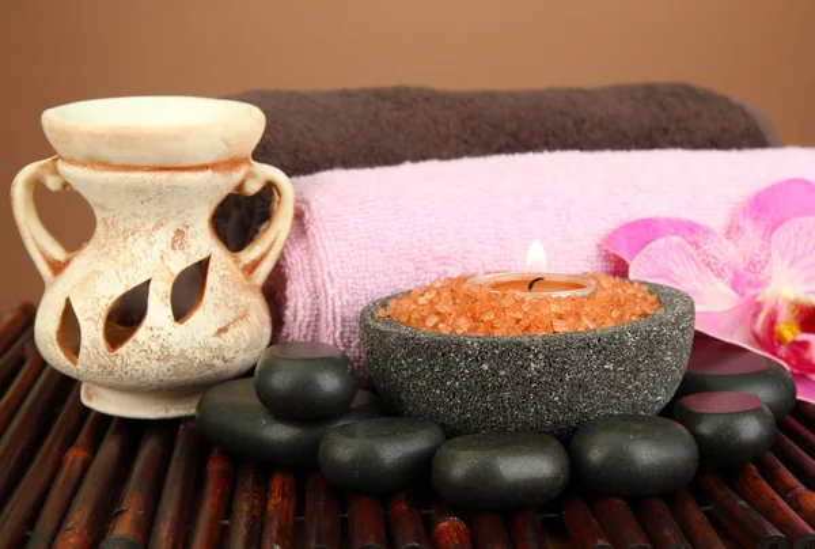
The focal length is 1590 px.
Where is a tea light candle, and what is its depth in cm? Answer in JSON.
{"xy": [537, 279], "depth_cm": 48.2}
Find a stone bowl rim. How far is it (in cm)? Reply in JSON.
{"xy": [531, 339], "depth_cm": 44.0}
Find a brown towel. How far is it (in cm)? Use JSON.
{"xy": [474, 128], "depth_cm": 64.4}
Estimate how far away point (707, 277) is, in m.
0.535
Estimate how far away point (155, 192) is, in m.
0.481
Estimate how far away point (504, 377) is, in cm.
44.2
